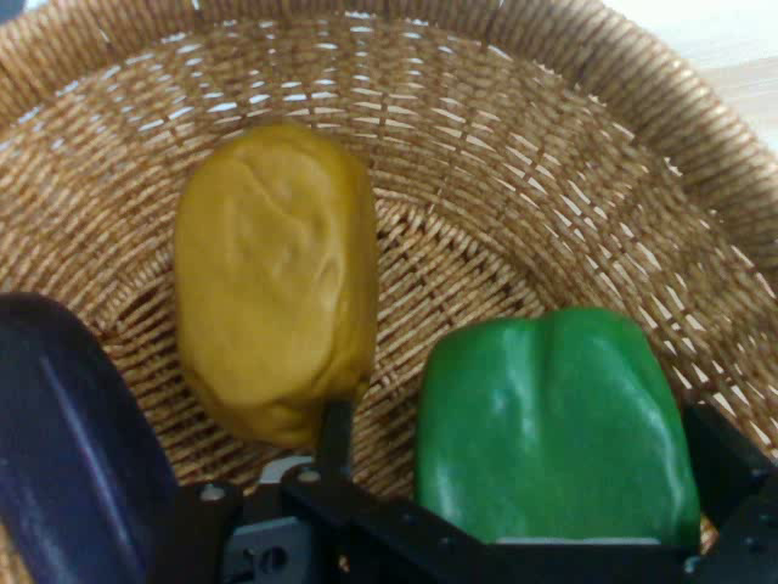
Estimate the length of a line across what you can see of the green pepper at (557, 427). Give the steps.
True span ~ 5.8 cm
Edge pixels: (417, 415), (686, 438)
Span in the image = sqrt((686 - 417)**2 + (438 - 415)**2) = 270 px
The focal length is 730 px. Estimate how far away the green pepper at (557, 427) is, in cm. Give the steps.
Depth = focal length * true span / span in the image = 730 * 5.8 / 270 = 15.7 cm
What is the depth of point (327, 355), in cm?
18.0
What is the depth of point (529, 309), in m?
0.229
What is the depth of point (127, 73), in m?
0.207
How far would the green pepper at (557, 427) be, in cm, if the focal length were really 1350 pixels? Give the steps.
Depth = focal length * true span / span in the image = 1350 * 5.8 / 270 = 29.0 cm
